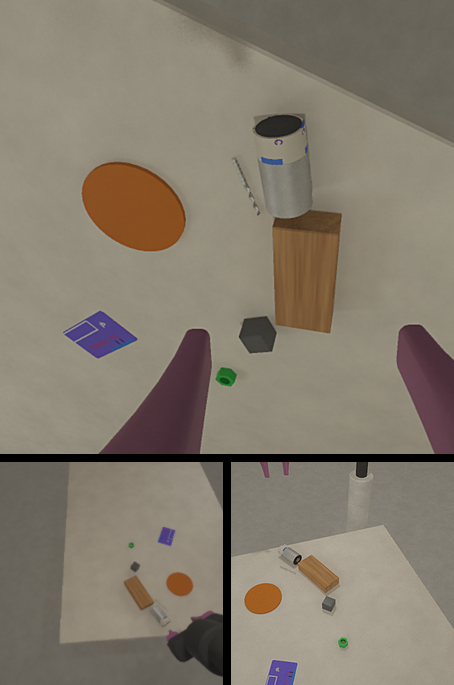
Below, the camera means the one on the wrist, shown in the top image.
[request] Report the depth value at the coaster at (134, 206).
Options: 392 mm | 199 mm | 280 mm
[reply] 392 mm
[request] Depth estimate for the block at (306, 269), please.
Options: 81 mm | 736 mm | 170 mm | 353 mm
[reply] 353 mm
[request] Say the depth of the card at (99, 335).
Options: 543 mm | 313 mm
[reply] 543 mm
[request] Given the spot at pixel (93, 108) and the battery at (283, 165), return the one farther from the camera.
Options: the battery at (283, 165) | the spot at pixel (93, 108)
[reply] the spot at pixel (93, 108)
